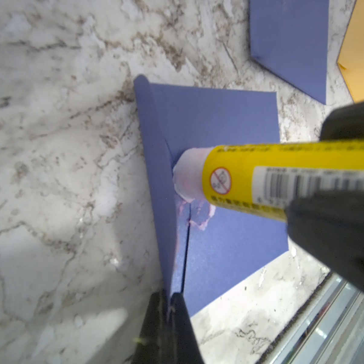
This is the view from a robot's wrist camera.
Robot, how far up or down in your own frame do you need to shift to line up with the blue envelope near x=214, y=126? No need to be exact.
up by 0.07 m
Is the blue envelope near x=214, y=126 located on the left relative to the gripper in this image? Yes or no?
no
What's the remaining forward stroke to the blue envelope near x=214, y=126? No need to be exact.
0.05 m
